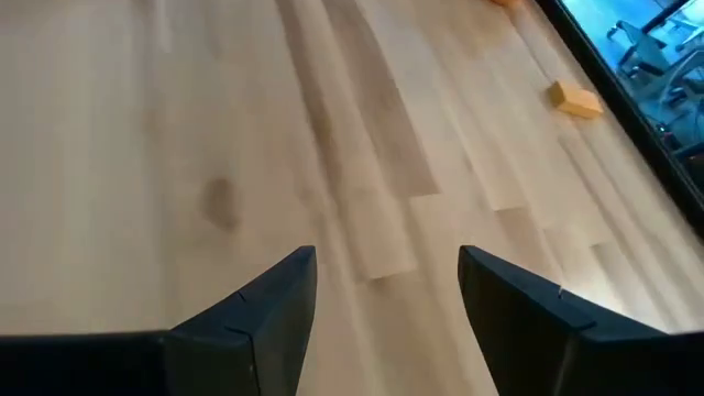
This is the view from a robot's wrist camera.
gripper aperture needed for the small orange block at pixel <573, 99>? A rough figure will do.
roughly 3 centimetres
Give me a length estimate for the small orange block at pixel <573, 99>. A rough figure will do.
roughly 7 centimetres
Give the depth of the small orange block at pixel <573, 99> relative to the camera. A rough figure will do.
roughly 39 centimetres
